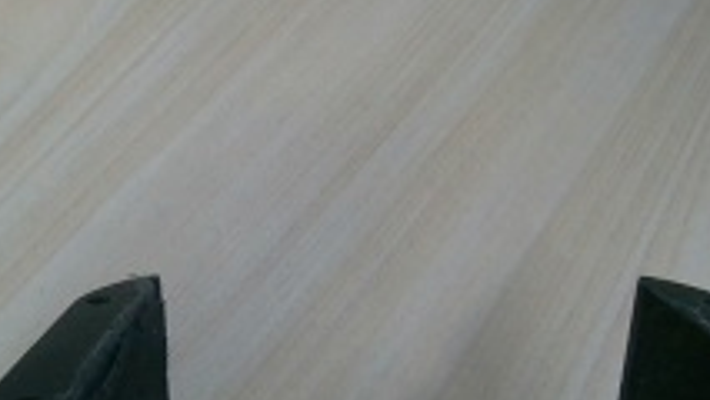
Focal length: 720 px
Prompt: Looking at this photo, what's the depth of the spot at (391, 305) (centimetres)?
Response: 15.0 centimetres

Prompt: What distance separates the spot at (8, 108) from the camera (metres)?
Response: 0.168 metres

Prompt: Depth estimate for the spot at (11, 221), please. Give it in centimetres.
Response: 15.3 centimetres

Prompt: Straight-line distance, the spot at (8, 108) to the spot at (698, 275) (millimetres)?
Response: 161 millimetres

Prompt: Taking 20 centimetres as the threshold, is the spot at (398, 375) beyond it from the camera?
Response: no

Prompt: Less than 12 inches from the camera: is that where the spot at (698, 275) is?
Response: yes

